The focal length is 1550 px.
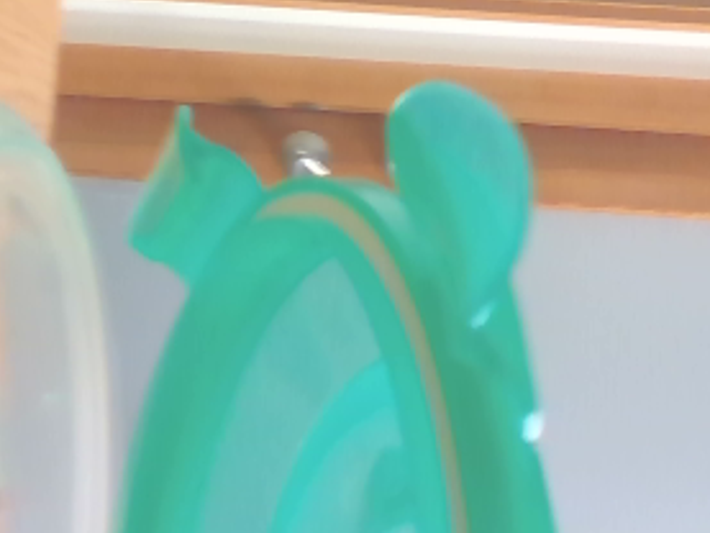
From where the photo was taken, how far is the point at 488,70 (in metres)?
1.76

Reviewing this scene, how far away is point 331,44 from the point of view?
5.667ft

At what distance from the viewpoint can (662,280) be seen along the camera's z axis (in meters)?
1.80

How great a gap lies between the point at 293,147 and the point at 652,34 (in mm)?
413

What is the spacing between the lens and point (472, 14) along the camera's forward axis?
1.59 metres

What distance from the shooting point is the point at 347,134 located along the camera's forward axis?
5.861ft

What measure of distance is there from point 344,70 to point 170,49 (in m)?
0.20

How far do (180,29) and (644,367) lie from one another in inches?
25.20

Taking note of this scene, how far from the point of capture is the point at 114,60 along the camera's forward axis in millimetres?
1731

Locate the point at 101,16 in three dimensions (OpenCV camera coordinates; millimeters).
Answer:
(-272, -268, 1644)

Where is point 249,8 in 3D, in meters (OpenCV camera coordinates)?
(-0.110, -0.272, 1.623)

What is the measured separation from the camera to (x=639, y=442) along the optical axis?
1789mm

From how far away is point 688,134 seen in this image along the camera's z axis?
177.6cm
